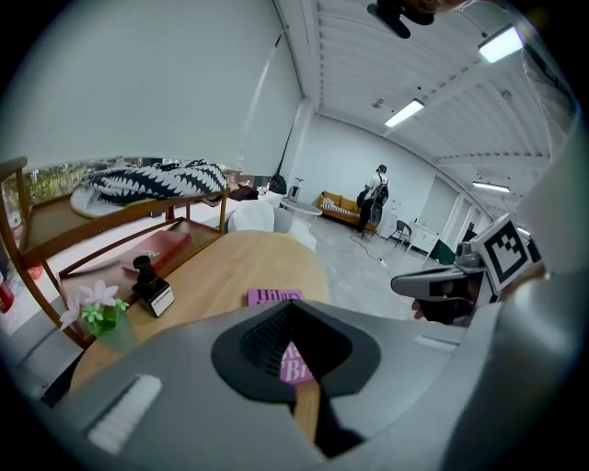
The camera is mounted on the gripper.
In this image, the depth of point (267, 268) is roughly 0.51 m.
The estimated depth of point (247, 150) from the camera is 1.35 m.
Point (378, 281) is at a depth of 1.50 m.
